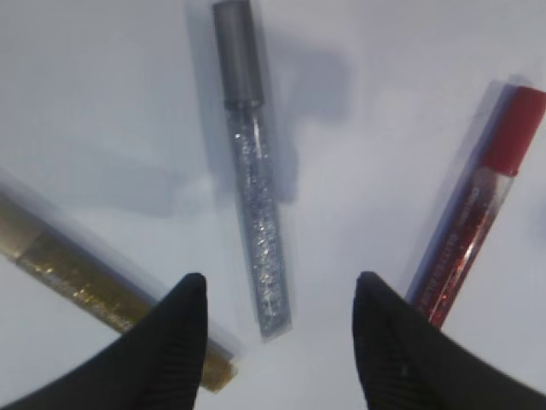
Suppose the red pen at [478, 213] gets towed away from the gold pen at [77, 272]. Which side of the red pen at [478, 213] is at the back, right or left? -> left
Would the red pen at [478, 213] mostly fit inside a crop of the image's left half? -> no
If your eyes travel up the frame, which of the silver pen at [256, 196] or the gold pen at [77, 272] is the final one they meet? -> the silver pen
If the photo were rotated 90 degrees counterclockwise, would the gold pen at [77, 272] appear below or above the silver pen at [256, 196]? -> below
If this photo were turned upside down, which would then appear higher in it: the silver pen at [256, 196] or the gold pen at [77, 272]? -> the gold pen
